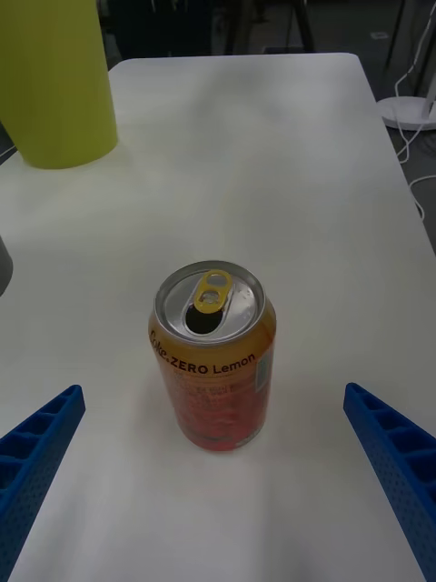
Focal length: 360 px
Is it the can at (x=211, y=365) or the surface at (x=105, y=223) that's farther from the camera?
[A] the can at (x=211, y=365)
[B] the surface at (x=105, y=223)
B
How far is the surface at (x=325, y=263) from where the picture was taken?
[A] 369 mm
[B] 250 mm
A
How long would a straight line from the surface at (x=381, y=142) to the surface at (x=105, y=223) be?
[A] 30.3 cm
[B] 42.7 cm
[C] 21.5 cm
B
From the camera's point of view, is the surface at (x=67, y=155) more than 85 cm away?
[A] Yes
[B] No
B
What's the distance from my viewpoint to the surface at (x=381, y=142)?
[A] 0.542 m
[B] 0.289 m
A
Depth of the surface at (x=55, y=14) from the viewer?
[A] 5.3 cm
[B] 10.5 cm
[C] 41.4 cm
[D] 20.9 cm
C
